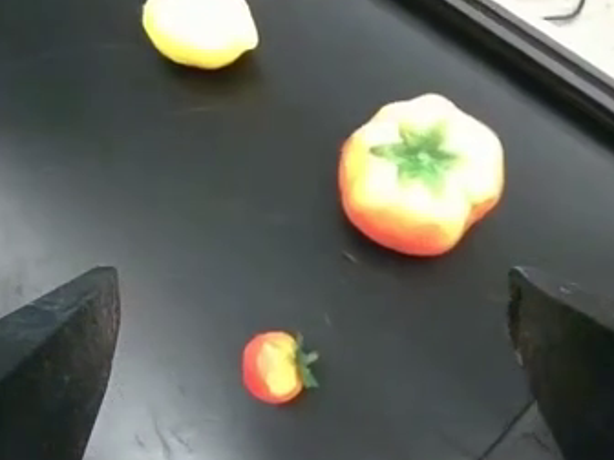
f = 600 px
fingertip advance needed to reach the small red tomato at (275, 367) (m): 0.142
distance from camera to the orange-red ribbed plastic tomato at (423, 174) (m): 0.280
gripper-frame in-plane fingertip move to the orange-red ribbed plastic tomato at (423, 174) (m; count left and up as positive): (-0.060, -0.031)
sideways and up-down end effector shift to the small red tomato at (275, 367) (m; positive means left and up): (0.010, -0.118)
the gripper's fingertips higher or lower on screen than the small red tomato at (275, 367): higher
